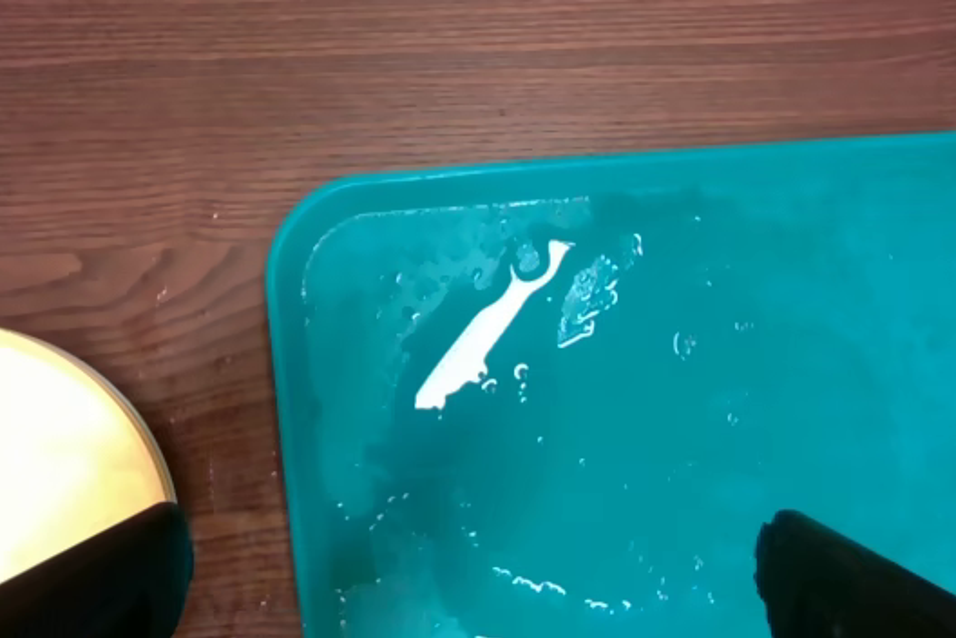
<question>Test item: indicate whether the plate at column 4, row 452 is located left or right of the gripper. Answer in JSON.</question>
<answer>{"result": "left"}</answer>
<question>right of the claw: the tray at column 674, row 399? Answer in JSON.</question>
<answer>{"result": true}</answer>
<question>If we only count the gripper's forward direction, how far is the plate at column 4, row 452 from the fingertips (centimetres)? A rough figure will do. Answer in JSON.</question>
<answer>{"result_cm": 13}</answer>
